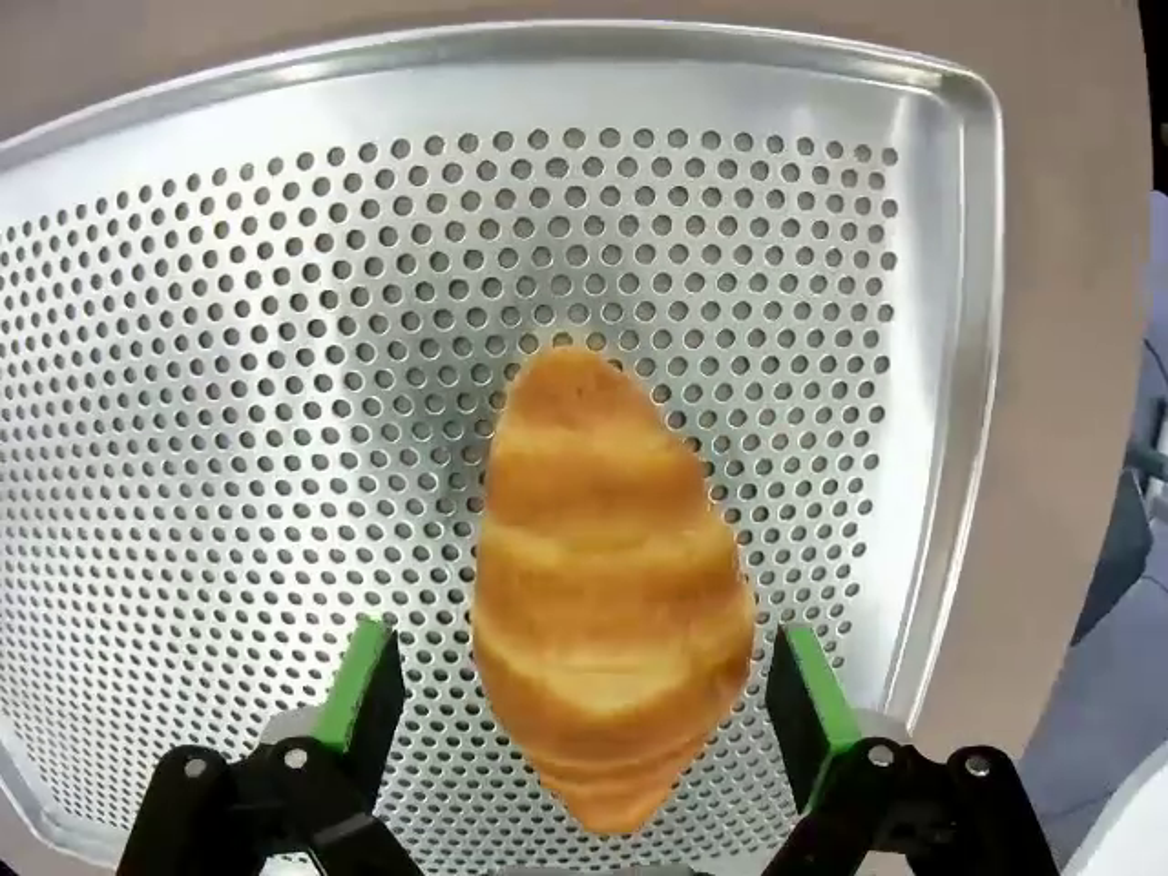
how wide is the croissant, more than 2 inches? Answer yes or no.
yes
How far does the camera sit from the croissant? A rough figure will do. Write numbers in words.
five inches
